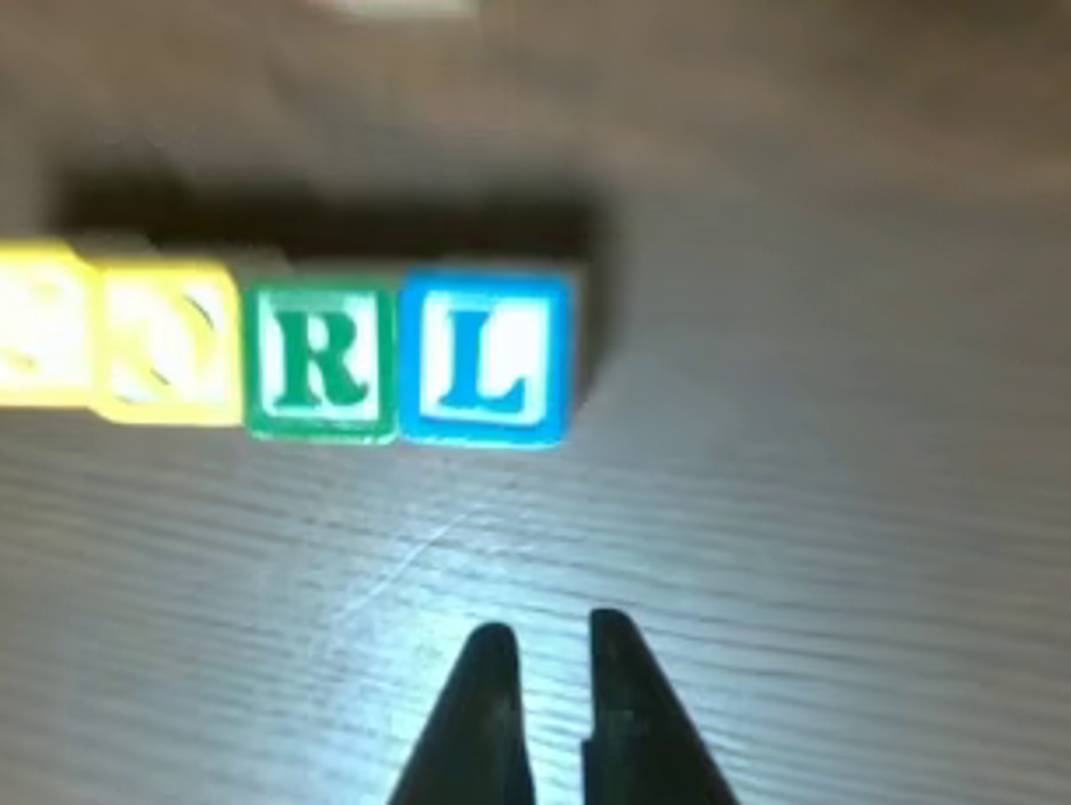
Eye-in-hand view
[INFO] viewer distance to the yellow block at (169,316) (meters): 0.221
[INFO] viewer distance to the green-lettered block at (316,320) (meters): 0.216
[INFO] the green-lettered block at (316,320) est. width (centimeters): 2.9
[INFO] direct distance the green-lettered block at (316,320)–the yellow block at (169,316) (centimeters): 3.0
